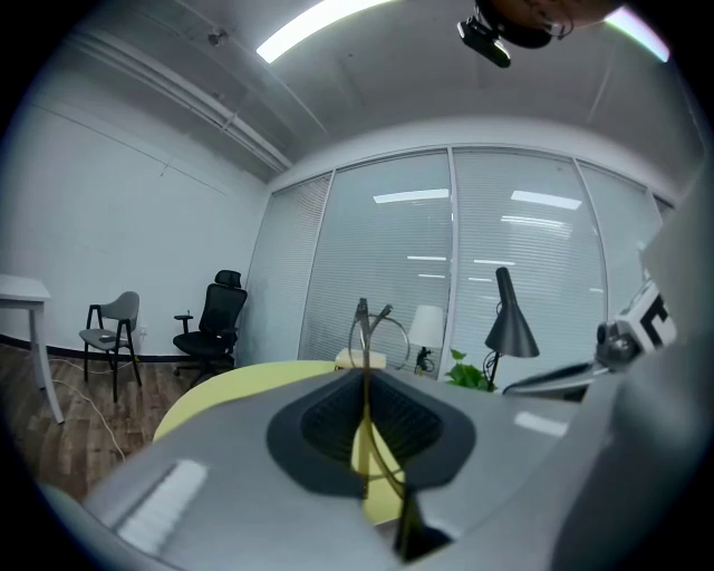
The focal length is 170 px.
Question: Estimate how far from the lens pixel (360, 268) is. (Unit: feet) Number only.
Answer: 3.9

Question: Give me the range from the camera to pixel (279, 260). (Unit: feet) Number only.
Answer: 5.3

Question: Please tell me the depth of pixel (364, 163) as seen from the camera. (Unit: feet) Number only.
Answer: 4.6

Question: Who's closer to the camera, pixel (399, 154) or pixel (472, 277)?
Answer: pixel (472, 277)

Question: Estimate the distance between the camera and pixel (329, 303). (Unit: feet) Number only.
Answer: 4.1

Question: Could you estimate how far pixel (435, 175) is from the camera (feet)? Number only.
Answer: 3.5

